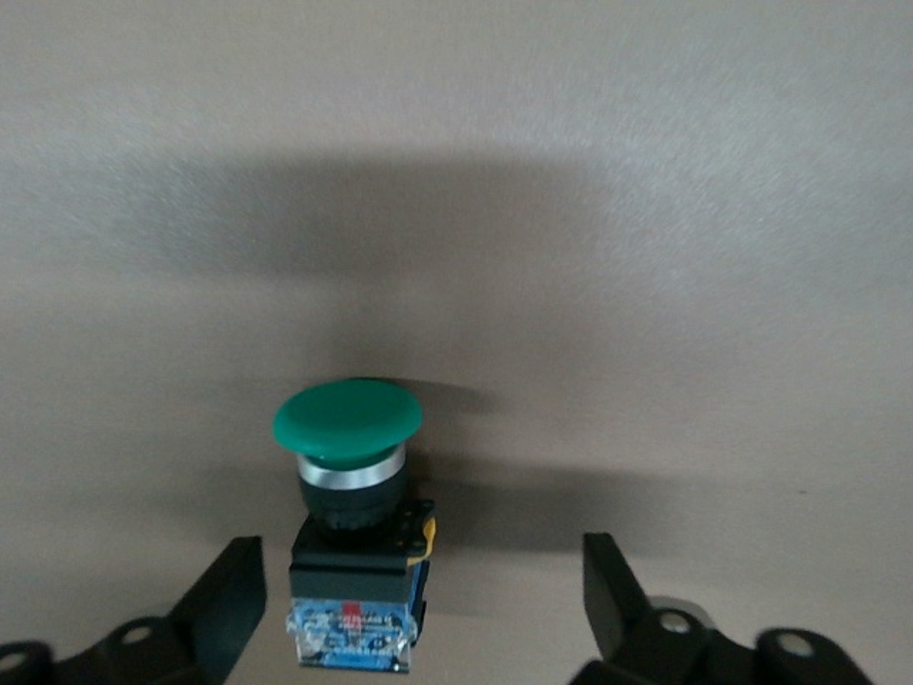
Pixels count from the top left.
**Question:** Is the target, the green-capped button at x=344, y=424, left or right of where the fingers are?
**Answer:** To line up with the green-capped button at x=344, y=424, the gripper must shift left.

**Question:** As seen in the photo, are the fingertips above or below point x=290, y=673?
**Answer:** In the photo, the fingertips are above point x=290, y=673.

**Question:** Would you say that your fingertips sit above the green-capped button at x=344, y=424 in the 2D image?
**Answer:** No.

